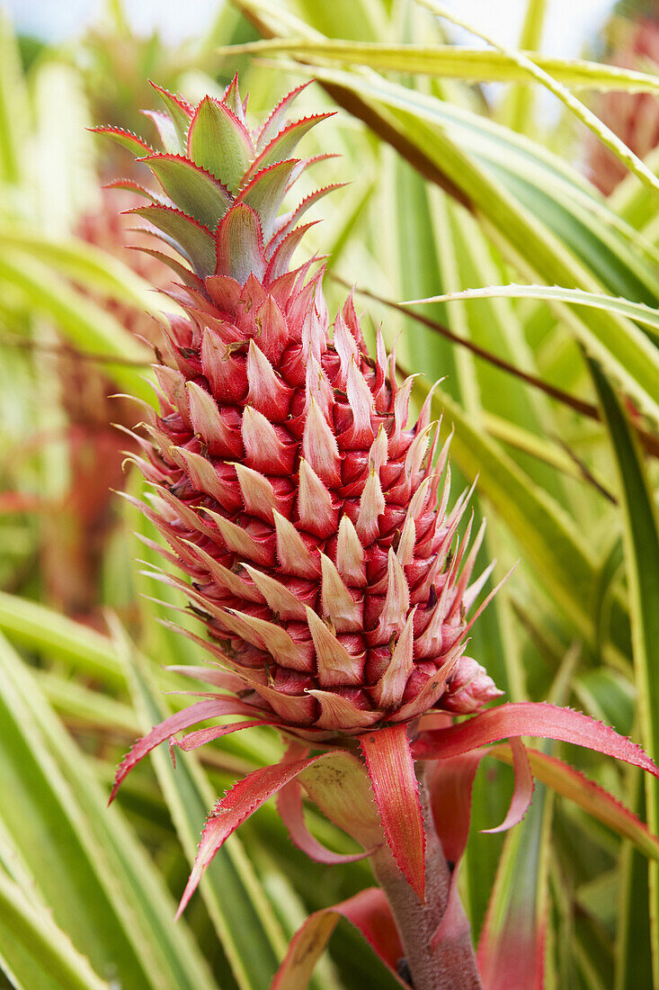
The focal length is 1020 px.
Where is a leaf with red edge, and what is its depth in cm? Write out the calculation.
Position in the image: (396, 800)
Edge pixels: (381, 729), (421, 899)
Span in pixels = sqrt((421 - 381)**2 + (899 - 729)**2) = 175 px
True span ~ 5.2 cm
Distance = focal length * true span / span in pixels = 1020 * 5.2 / 175 = 30.3 cm
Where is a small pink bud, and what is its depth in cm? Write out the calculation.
Position in the image: (469, 688)
Edge pixels: (454, 711), (483, 667)
Span in pixels = sqrt((483 - 454)**2 + (711 - 667)**2) = 53 px
True span ~ 1.8 cm
Distance = focal length * true span / span in pixels = 1020 * 1.8 / 53 = 34.6 cm
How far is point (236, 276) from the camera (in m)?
0.335
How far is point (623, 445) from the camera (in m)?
0.466
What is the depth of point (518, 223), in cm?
48.3
